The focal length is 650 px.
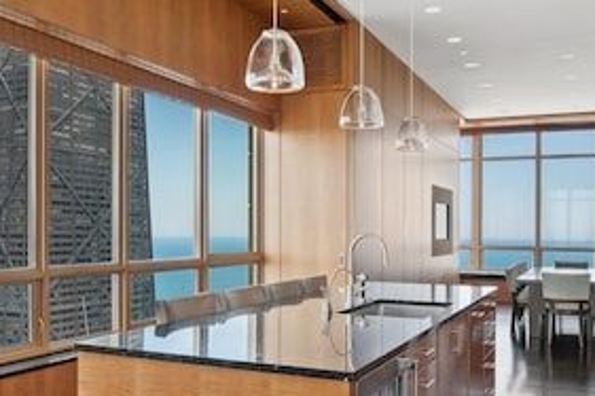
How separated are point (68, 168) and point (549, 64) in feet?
19.5

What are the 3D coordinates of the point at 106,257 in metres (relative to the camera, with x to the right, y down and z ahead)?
(-1.42, 0.45, 4.85)

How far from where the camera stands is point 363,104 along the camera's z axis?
375cm

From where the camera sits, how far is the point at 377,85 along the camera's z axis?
7154 millimetres

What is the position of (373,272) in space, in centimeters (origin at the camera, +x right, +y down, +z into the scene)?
(88, 86, 731)

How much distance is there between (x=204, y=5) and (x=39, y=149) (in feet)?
6.88

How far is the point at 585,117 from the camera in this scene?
11404mm

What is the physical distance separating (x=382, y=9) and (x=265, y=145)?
1.79 m

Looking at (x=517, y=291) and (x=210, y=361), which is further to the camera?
(x=517, y=291)

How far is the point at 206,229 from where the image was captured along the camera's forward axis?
5968 millimetres

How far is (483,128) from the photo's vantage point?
1243cm

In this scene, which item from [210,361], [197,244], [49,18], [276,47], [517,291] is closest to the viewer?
[210,361]

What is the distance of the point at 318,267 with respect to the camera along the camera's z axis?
6.50m

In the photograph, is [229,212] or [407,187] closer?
[229,212]

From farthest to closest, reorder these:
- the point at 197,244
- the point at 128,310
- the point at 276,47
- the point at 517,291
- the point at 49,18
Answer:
the point at 517,291 → the point at 197,244 → the point at 128,310 → the point at 49,18 → the point at 276,47

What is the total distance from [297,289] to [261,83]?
1729 millimetres

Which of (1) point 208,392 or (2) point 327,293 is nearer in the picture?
(1) point 208,392

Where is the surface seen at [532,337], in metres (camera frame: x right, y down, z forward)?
(2.77, 1.65, 7.43)

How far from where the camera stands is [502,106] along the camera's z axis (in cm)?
1068

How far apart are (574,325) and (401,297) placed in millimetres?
6024

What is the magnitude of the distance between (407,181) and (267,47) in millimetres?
5500

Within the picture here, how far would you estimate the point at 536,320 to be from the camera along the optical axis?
7.33 metres

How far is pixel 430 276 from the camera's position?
29.8 feet
